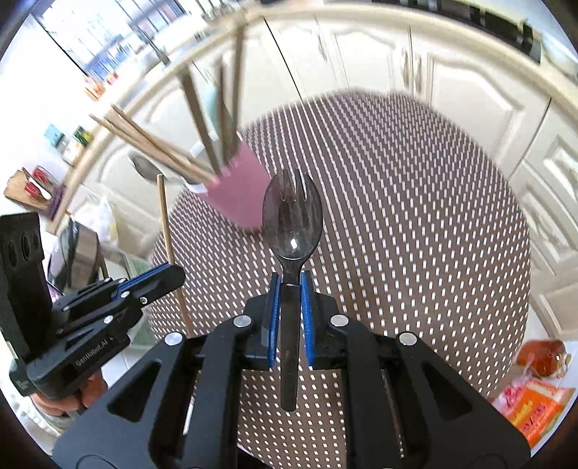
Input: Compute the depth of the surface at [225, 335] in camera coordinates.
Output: 6.8 cm.
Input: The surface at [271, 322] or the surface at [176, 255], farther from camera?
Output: The surface at [176, 255].
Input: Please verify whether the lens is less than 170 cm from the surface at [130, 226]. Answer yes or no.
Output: Yes.
